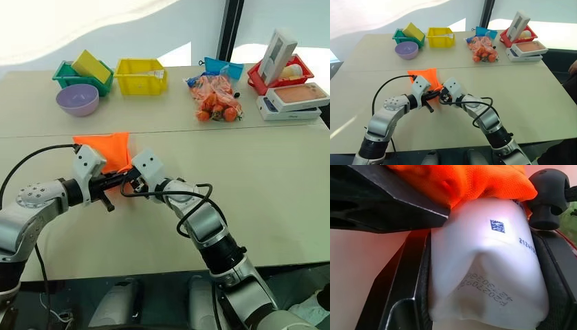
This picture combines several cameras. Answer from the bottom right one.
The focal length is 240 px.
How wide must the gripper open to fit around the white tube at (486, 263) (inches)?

Around 1.2 in.

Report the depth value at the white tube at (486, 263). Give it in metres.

Around 0.062 m.

